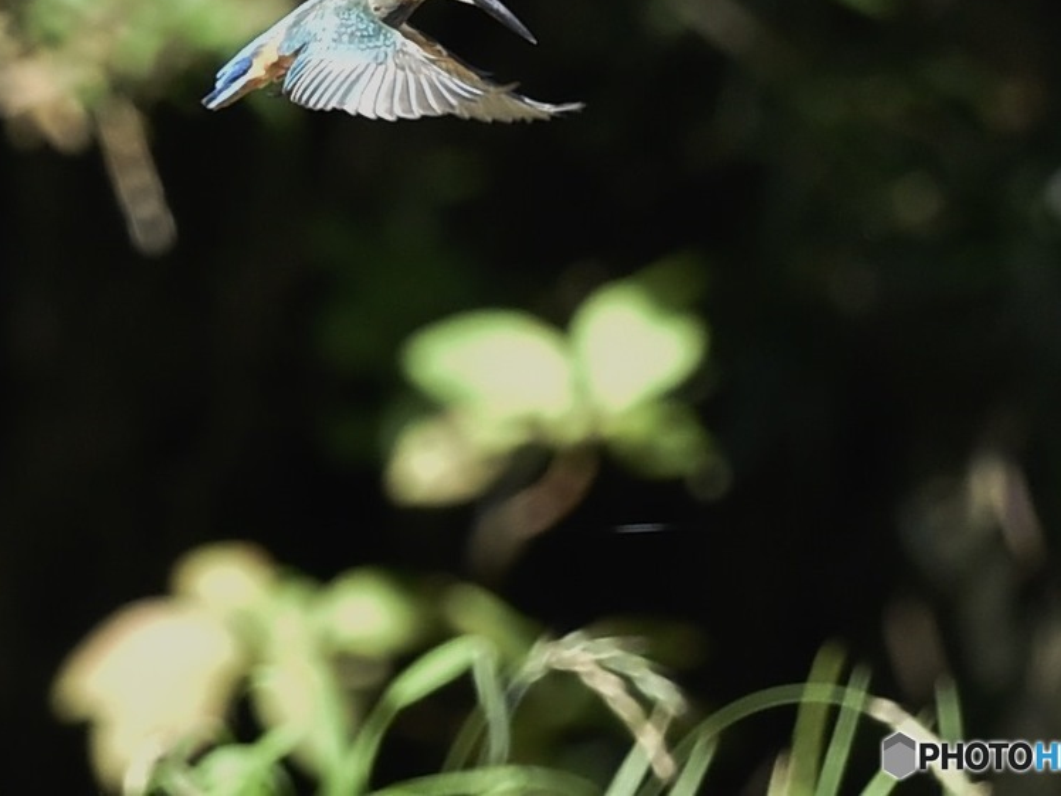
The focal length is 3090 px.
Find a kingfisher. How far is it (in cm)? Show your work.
Location: (383, 46)
Edge pixels: (220, 70), (534, 37)
Apparent span = √((534 - 220)² + (70 - 37)²) = 316 px
Actual span ≈ 12.5 cm
Distance from the camera = focal length · actual span / apparent span = 3090 · 12.5 / 316 = 122.2 cm
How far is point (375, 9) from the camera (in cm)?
125.3
